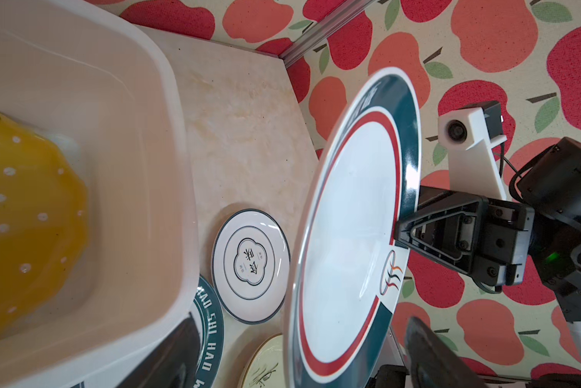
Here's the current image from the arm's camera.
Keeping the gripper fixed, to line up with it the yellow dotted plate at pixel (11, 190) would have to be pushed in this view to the right.
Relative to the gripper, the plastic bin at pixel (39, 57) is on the left.
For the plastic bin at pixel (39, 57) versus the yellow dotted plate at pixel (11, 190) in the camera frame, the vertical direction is up.
